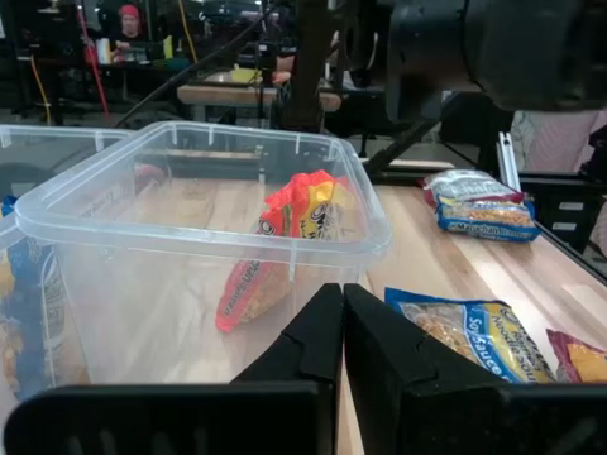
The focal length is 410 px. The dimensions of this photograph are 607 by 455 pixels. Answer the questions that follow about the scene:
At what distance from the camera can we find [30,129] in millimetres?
400

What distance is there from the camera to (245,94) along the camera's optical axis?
212.0 centimetres

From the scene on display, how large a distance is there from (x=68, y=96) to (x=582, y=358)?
16.330 feet

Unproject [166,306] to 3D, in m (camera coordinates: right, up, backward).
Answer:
(-0.081, -0.047, -0.242)

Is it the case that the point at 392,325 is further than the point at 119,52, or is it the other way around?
the point at 119,52

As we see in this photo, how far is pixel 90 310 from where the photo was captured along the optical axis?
24.0 cm

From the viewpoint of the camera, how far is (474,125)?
789 millimetres

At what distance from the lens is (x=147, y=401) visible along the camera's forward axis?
0.113 ft

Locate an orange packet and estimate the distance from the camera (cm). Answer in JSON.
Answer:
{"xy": [301, 204], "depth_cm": 35.9}

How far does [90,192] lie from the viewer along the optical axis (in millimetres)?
256

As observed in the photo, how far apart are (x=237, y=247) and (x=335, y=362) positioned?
5.59 inches

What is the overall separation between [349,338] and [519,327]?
0.951 ft

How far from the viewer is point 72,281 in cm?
22.7

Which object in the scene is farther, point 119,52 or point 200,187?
point 119,52

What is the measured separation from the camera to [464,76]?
19.8 cm

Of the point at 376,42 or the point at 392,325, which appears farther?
the point at 376,42

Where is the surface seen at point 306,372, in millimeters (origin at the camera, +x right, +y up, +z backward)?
(0, -22, -61)

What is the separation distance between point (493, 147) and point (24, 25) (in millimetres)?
4816
